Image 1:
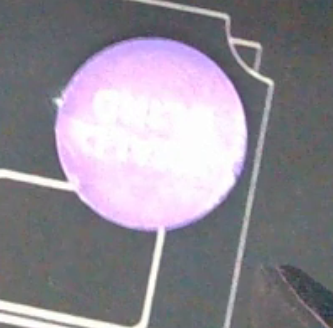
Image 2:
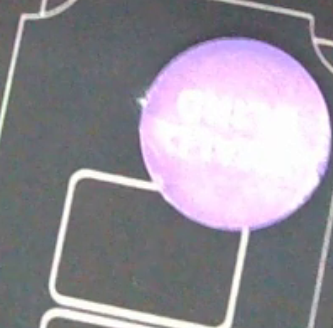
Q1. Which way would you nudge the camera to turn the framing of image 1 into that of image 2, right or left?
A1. left

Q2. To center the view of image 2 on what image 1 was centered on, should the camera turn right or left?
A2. right

